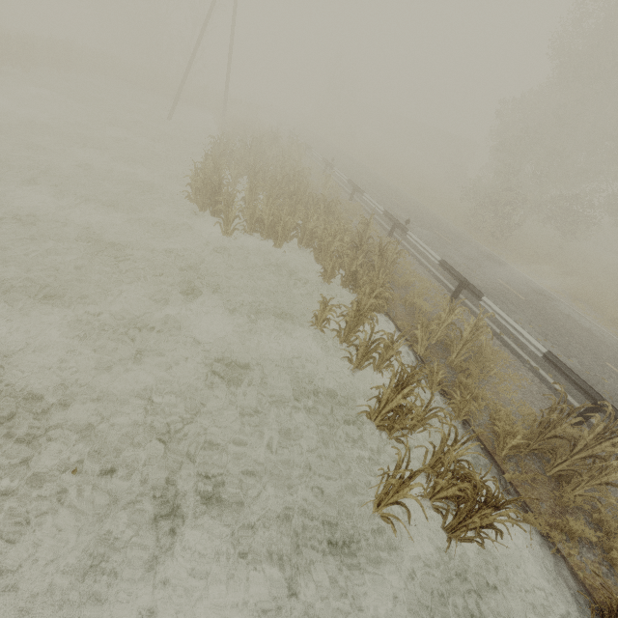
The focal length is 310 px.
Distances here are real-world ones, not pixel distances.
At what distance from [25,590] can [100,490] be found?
1105mm

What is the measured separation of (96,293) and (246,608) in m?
6.83

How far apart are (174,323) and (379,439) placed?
5.27 meters

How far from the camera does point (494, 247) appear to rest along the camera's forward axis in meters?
20.2

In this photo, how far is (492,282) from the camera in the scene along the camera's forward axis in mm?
13641

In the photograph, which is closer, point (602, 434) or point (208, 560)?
point (208, 560)

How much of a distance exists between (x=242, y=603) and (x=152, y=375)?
154 inches

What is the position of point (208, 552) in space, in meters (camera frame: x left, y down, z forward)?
(1.35, 3.26, 4.14)

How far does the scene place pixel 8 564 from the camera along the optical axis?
3531mm

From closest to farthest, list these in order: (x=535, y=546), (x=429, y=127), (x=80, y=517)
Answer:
(x=80, y=517) < (x=535, y=546) < (x=429, y=127)

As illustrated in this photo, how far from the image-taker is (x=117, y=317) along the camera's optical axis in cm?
690

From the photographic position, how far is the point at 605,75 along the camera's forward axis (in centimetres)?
1891

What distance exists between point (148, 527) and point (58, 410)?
7.99 feet

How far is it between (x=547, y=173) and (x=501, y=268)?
35.5ft

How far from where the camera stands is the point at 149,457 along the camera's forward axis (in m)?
4.86

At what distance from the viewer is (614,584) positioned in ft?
16.0

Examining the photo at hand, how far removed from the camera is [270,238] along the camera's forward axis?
1141cm

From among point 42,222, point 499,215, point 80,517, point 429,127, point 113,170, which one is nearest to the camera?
point 80,517

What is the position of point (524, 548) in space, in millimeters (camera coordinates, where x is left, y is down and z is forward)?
(-3697, 4110, 5293)

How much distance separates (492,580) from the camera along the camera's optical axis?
192 inches

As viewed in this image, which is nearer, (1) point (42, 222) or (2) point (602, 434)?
(2) point (602, 434)

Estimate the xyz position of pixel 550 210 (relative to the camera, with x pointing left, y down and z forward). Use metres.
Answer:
(-17.08, -6.92, 21.81)
